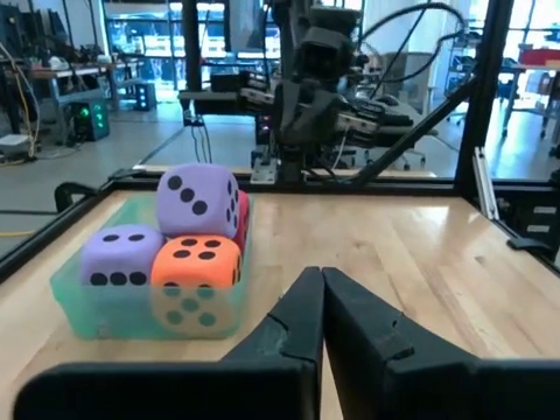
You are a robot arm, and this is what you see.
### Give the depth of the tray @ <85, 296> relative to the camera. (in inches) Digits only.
13.9

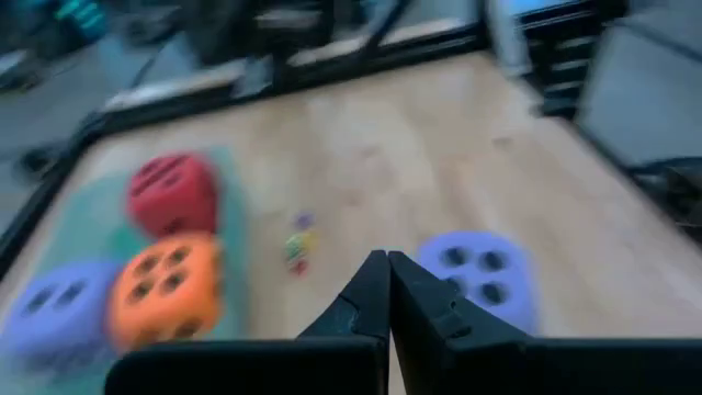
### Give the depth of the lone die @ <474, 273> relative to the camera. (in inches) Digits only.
9.3

